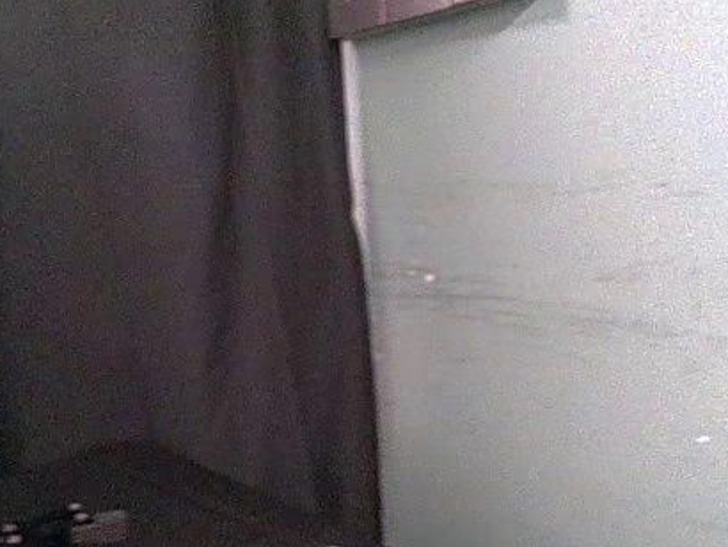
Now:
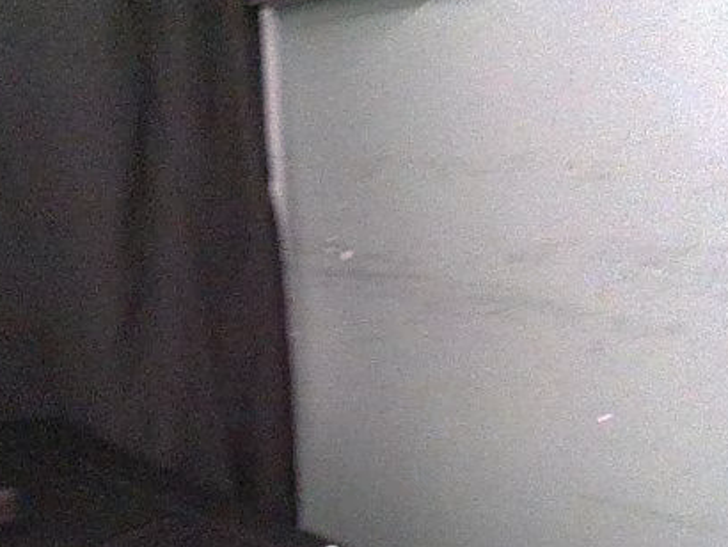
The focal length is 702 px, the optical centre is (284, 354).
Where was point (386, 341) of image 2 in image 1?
[471, 362]
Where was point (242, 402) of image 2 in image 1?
[327, 423]
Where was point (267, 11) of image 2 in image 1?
[347, 43]
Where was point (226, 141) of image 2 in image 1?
[309, 169]
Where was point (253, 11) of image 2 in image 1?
[334, 43]
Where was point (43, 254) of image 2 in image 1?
[137, 284]
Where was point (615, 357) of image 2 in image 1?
[713, 377]
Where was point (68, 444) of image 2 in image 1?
[163, 466]
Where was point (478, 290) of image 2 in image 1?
[566, 310]
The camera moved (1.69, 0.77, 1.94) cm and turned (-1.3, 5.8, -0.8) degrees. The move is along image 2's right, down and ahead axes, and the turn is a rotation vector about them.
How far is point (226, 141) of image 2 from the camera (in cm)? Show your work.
Match in image 1: (309, 169)
Lens distortion: small
Corrected for the turn = (309, 169) rotated by (1.3, -5.8, 0.8) degrees = (241, 151)
Shift in x = 241 − 226 = 15 px
Pixels from centre = 241 − 284 = -43 px
Depth = (focal length × move right − pixels from centre × move ahead) ÷ shift = (702 × 1.69 − (-43) × 1.94) ÷ 15 = (1186.38 − (-83.42)) ÷ 15 = 1269.8 ÷ 15 = 84.7 cm
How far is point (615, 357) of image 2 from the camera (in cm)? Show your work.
Match in image 1: (713, 377)
Lens distortion: small
Corrected for the turn = (713, 377) rotated by (1.3, -5.8, 0.8) degrees = (620, 365)
Shift in y = 365 − 357 = 8 px, too small to triangulate
Depth ≈ 68.2 cm
